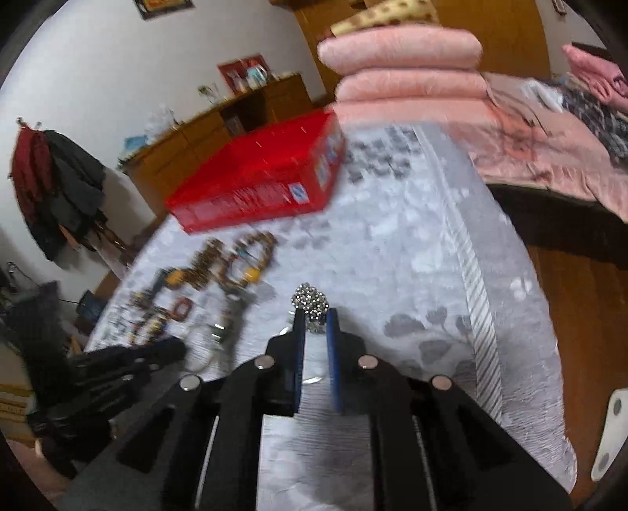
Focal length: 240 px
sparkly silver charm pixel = column 310, row 301
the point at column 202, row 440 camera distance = 5cm
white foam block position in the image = White foam block not found
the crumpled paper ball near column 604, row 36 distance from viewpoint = No crumpled paper ball in this image
